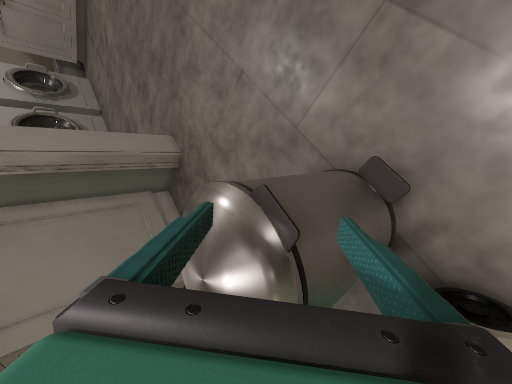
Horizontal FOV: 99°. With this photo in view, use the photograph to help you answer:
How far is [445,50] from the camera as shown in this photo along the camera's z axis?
0.376 metres

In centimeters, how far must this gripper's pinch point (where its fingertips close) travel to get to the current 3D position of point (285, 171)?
46.2

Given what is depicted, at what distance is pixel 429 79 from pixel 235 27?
2.032 ft

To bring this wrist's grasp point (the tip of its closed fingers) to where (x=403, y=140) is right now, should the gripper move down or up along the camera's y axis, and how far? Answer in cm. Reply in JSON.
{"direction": "up", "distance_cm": 13.0}

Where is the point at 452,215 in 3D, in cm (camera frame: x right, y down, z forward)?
(35.6, 4.3, 39.5)

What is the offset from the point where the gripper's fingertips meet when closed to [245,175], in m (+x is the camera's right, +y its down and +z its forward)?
(-0.056, -0.087, 0.580)

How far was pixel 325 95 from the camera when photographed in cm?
53.8

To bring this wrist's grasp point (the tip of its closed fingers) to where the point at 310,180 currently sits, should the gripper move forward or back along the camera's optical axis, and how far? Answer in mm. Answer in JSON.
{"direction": "forward", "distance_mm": 160}

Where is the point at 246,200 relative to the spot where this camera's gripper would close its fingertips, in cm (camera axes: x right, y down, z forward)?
(-2.9, -1.8, 4.0)

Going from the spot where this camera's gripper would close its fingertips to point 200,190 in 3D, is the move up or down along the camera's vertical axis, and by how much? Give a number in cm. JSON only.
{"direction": "up", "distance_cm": 3.0}

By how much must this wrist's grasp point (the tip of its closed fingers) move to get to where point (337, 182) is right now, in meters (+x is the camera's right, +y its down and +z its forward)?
(0.131, -0.045, 0.192)

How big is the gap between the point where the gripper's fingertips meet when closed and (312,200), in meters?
0.116

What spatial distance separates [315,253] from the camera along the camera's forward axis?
0.250 meters

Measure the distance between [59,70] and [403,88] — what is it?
3.438 metres

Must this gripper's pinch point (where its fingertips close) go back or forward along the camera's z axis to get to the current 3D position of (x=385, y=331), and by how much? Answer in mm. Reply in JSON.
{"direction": "back", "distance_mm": 141}

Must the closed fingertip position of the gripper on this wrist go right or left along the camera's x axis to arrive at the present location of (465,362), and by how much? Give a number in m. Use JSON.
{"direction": "right", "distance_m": 0.038}

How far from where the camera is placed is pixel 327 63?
1.722 feet

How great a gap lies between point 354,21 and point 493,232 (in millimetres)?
485

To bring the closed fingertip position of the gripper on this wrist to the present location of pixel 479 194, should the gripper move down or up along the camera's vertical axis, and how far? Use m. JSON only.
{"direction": "up", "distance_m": 0.024}

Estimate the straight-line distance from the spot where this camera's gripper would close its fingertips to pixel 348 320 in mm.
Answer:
139
